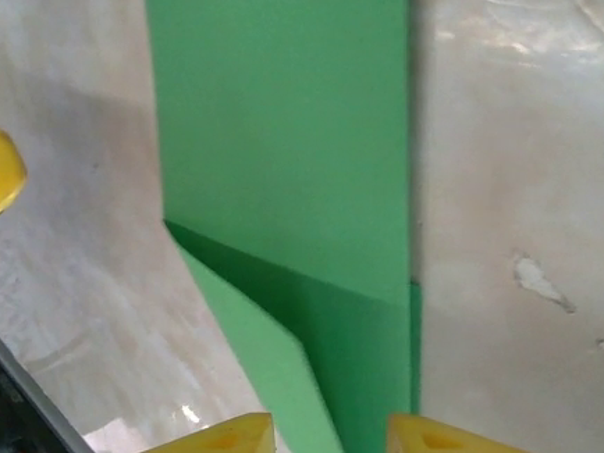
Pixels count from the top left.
Which is farther away in this picture, pixel (382, 25) or pixel (45, 182)? Reply in plain English.
Pixel (45, 182) is the more distant one.
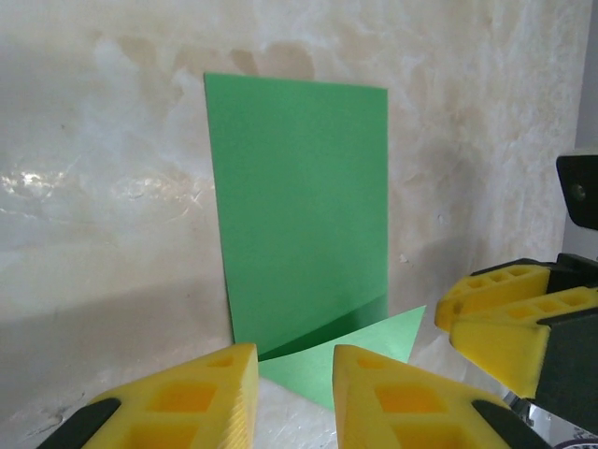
Which is farther away in this picture, pixel (235, 220) or pixel (380, 101)? Reply in plain English.
Pixel (380, 101) is the more distant one.
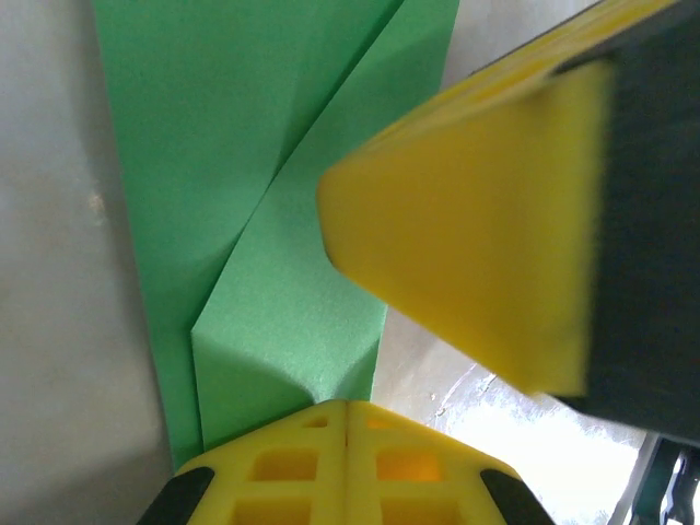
Which is farther away in this picture, pixel (543, 109) or pixel (78, 175)? Reply in plain English.
Pixel (78, 175) is the more distant one.
